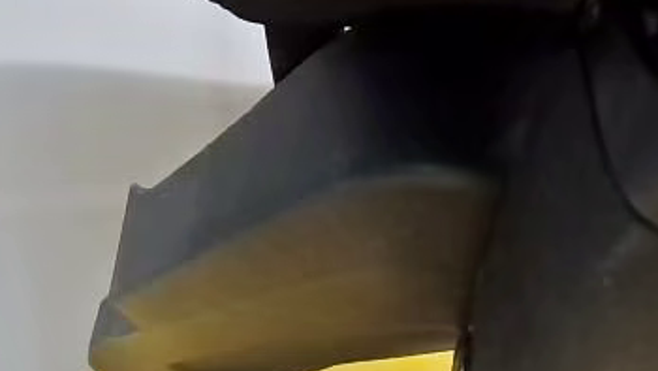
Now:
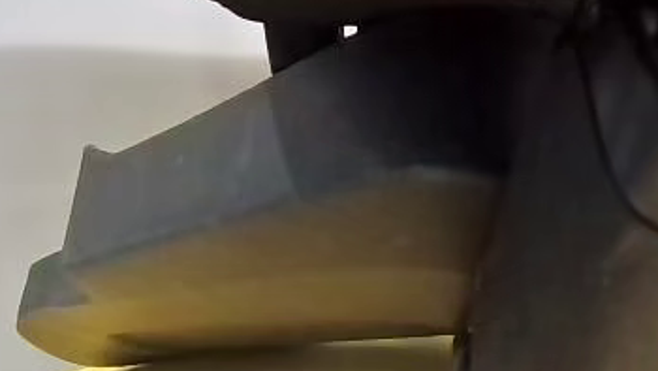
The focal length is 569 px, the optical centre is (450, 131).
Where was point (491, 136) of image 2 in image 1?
moved
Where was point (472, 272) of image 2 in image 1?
on the gripper
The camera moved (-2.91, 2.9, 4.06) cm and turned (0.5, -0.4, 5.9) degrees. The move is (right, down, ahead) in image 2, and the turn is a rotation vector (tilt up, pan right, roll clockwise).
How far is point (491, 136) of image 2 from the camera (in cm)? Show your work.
In image 1: it moved, so can't triangulate
Estimated depth ≈ 8.8 cm
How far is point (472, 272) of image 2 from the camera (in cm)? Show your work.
In image 1: it moves with the camera, so can't triangulate
Estimated depth ≈ 10.3 cm
